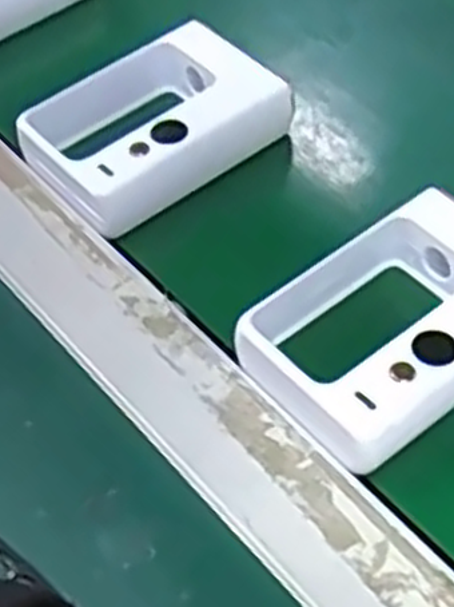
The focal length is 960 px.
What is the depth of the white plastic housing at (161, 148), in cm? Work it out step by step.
Edges: (54, 189), (259, 62)
Real size ≈ 9.8 cm
Size in the image = √((259 − 54)² + (189 − 62)²) = 241 px
Depth = focal length × real size / size in the image = 960 × 9.8 / 241 = 39.0 cm
